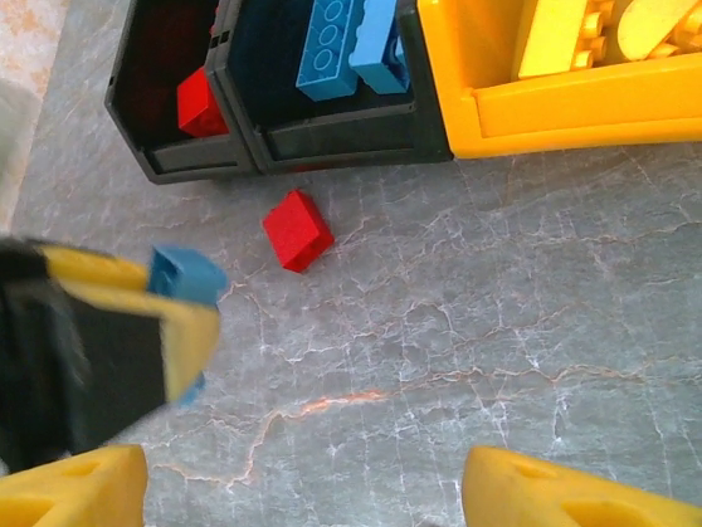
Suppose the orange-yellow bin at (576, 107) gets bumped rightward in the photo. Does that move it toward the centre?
no
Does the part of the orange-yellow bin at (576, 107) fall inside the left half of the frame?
no
